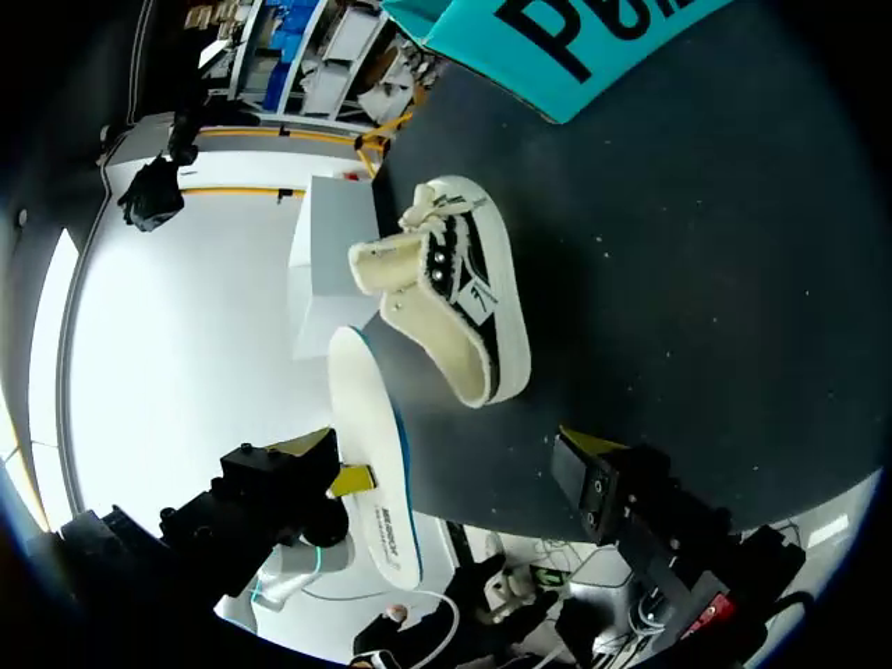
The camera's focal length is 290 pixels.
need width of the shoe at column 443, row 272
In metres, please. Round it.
About 0.18 metres, judging by the image.

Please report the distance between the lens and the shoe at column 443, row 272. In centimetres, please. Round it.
24 centimetres from the camera.

